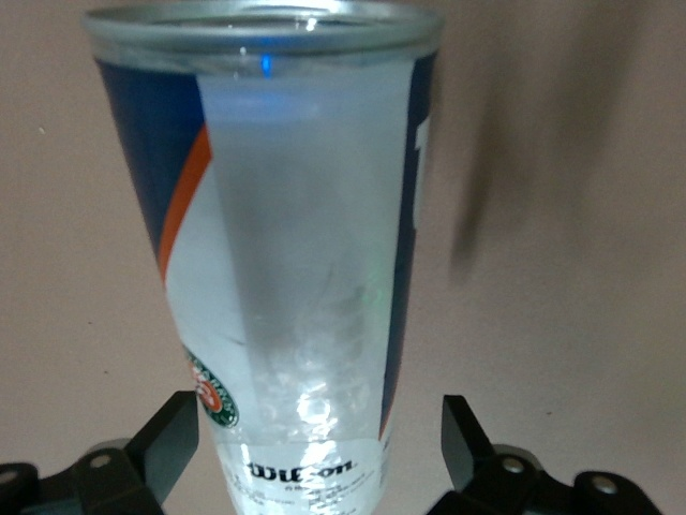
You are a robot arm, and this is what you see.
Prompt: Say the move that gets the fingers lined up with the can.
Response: Left 2mm / up 95mm

